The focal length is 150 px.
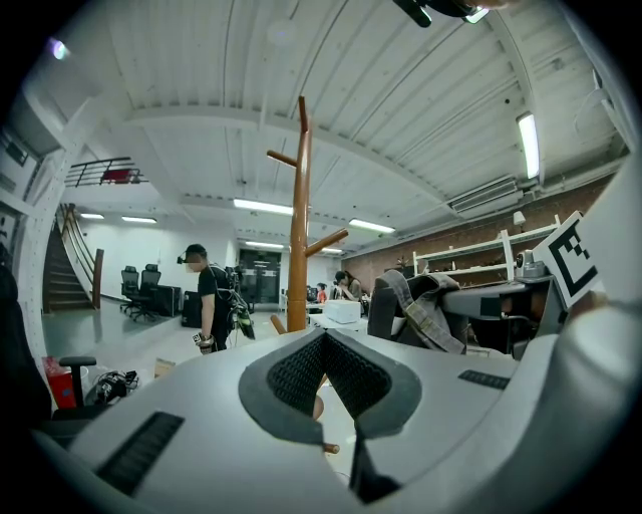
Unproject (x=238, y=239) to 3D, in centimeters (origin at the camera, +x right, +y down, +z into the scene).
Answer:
(-273.3, -51.8, 450.6)

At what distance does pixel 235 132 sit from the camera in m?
1.299

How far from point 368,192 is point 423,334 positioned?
284.6 cm

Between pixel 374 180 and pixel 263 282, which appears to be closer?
pixel 374 180

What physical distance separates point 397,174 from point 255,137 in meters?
1.853

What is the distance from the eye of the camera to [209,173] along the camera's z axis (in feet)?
6.259

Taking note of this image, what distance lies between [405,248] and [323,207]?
8.791ft

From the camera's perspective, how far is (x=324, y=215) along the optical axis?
141.89 inches

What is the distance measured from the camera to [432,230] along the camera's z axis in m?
3.447

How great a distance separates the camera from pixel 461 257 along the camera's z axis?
2581 millimetres

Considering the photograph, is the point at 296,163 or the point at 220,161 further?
the point at 220,161

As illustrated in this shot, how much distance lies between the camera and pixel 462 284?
2.443 m

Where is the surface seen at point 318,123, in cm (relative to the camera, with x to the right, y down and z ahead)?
(-4.8, -141.5, 132.8)

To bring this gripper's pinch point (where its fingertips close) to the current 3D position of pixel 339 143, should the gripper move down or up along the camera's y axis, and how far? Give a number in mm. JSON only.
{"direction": "up", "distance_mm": 1290}

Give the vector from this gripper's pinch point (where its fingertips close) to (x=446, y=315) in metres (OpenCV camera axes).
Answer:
(0.140, 0.019, 0.035)

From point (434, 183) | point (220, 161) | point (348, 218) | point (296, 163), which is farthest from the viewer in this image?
point (348, 218)

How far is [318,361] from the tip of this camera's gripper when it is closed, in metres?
0.029

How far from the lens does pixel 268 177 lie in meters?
2.180

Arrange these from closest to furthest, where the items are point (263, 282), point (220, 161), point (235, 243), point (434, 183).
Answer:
point (220, 161)
point (434, 183)
point (235, 243)
point (263, 282)

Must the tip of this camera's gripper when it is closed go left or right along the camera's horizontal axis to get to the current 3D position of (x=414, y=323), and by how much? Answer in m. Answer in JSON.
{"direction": "right", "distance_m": 0.085}

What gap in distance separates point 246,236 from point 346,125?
164.77 inches

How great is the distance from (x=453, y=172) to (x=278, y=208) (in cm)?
288.6

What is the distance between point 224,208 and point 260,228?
1538 millimetres

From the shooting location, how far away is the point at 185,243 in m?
3.078

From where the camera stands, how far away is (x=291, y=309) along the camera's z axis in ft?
0.792

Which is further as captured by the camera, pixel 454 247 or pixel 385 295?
pixel 454 247

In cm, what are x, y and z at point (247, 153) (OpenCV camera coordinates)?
(-99.2, -134.4, 164.5)
